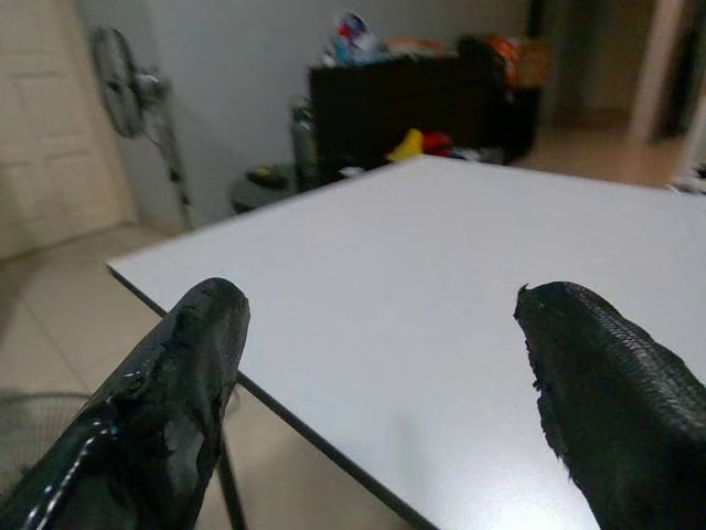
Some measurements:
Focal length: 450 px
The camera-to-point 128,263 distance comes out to 559 mm.
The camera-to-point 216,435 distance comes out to 79 mm.
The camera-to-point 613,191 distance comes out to 740 mm.
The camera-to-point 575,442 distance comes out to 79 mm.
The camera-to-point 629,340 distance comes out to 71 mm.
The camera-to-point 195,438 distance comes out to 71 mm.
